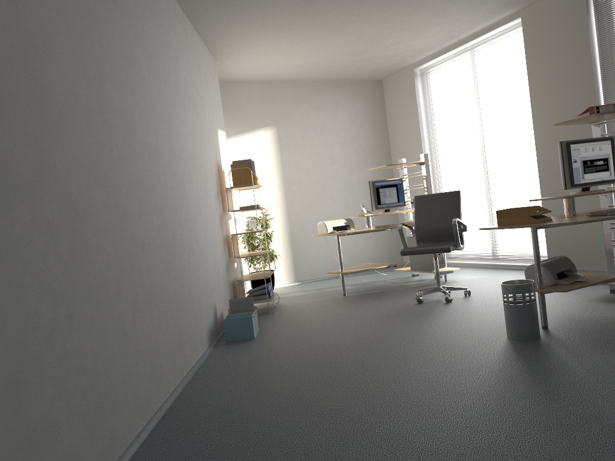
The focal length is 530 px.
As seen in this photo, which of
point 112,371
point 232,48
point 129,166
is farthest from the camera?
point 232,48

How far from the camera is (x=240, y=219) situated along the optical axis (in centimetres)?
748

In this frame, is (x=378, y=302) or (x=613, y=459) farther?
(x=378, y=302)

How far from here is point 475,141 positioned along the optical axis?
7177 millimetres

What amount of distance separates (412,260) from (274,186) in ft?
7.63

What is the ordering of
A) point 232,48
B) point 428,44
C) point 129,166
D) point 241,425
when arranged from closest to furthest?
1. point 241,425
2. point 129,166
3. point 232,48
4. point 428,44

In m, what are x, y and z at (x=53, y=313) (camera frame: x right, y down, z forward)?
(-0.92, 0.30, 1.93)

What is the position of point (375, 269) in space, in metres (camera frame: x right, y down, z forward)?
(0.80, 0.46, 6.27)

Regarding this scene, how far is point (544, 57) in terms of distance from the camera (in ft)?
19.2

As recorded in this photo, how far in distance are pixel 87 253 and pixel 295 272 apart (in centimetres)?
563

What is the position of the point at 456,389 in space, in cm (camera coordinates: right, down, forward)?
(77, 82, 274)

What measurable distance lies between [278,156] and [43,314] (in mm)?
6083

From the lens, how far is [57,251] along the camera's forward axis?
2.02 meters

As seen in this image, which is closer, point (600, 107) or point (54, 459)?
point (54, 459)

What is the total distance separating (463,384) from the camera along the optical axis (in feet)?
9.18

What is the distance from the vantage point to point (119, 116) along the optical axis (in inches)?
113

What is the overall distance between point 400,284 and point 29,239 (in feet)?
17.1

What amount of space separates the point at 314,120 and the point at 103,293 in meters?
6.06

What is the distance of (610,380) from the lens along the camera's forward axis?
8.55 ft

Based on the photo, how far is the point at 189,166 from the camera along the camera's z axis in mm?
4397

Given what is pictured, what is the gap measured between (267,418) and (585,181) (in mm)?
3074

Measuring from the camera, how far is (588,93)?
17.9 feet
